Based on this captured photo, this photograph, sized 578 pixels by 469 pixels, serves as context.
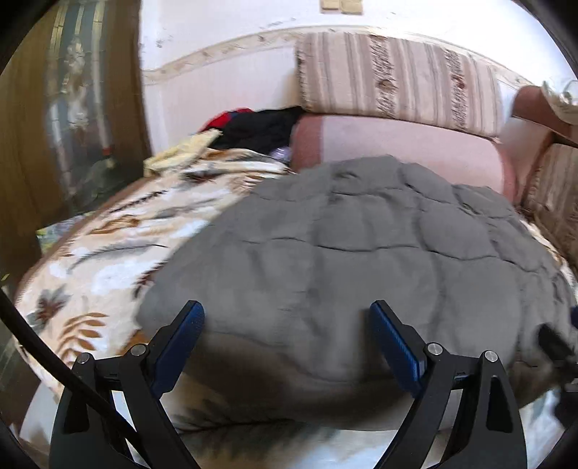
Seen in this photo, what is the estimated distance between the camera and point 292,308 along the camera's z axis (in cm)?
13.8

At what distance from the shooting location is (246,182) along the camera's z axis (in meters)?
0.57

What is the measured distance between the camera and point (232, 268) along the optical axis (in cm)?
16.9

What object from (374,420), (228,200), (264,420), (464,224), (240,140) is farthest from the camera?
(240,140)

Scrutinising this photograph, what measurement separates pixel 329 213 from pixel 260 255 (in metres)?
0.08

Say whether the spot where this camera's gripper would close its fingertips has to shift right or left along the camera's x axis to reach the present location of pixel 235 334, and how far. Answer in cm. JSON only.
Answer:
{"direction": "left", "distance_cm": 3.2}

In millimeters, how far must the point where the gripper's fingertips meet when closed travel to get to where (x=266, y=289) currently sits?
26

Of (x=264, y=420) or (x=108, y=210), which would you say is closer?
(x=264, y=420)

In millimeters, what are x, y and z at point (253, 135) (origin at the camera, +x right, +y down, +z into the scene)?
(-126, -387, 735)

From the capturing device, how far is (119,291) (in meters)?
0.26

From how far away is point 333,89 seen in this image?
0.55 meters

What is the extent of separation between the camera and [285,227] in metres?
0.20

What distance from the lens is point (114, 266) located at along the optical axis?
30.3 cm

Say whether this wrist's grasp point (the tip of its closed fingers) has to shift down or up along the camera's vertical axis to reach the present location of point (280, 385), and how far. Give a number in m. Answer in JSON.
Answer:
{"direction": "down", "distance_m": 0.050}

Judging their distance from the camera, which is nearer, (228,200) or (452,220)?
(452,220)

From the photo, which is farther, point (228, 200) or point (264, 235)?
point (228, 200)

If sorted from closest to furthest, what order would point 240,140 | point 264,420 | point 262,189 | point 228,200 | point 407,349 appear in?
point 407,349 → point 264,420 → point 262,189 → point 228,200 → point 240,140

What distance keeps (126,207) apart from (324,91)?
26.83 inches

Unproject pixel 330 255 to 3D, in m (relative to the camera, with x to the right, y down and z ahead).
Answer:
(0.032, 0.011, 0.166)

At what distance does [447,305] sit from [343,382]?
0.09m

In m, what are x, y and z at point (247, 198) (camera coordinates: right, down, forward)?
(-0.053, -0.056, 0.283)

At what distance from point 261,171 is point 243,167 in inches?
2.20

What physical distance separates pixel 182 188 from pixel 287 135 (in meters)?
0.40

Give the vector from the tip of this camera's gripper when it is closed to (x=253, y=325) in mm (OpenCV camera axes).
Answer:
(-21, 18, 2)

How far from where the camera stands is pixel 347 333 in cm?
12.0

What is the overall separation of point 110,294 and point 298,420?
30.7 cm

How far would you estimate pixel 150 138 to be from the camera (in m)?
0.97
